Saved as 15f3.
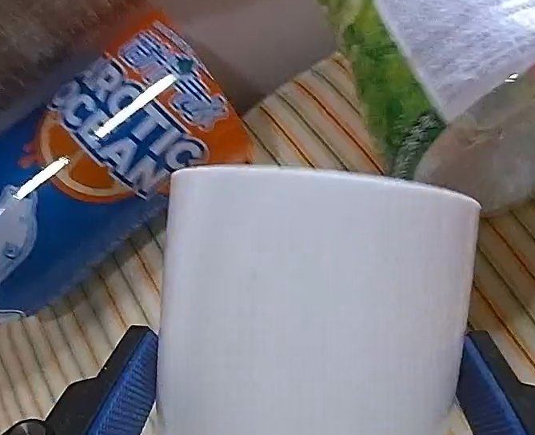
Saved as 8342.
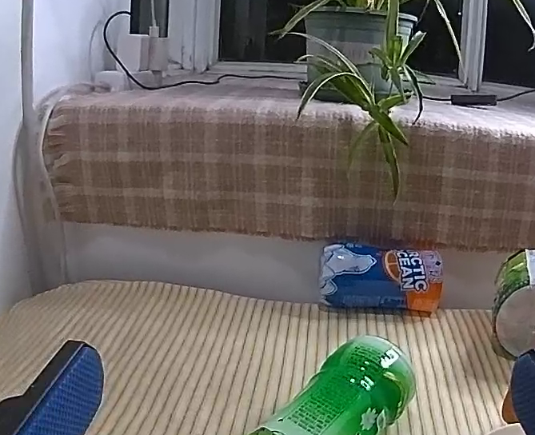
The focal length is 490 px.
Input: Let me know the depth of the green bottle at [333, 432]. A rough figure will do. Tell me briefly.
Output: Estimated at 0.27 m.
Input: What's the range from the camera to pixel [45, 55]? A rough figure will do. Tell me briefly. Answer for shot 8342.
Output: 0.53 m from the camera.
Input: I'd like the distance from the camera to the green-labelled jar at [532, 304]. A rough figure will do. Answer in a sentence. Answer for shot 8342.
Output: The camera is 0.39 m from the green-labelled jar at [532, 304].
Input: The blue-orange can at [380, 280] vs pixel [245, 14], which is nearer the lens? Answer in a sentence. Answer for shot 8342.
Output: The blue-orange can at [380, 280] is closer.
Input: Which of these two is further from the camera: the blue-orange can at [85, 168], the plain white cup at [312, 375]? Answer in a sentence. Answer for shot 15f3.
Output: The blue-orange can is further.
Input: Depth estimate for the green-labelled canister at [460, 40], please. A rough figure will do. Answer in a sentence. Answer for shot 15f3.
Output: Its depth is about 0.10 m.
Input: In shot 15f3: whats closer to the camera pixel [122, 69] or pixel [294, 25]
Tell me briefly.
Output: Going with pixel [122, 69].
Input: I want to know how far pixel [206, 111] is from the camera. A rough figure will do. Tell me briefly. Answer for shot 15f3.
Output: Maybe 0.15 m.
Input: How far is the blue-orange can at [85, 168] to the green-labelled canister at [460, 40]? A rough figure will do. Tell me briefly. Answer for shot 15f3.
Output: About 0.12 m.
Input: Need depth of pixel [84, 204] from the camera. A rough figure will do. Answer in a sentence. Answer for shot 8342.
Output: That's 0.55 m.
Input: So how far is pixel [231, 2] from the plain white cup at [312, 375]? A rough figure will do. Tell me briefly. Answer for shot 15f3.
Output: Close to 0.15 m.
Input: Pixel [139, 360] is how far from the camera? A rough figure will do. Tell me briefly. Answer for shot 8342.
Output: Roughly 0.40 m from the viewpoint.
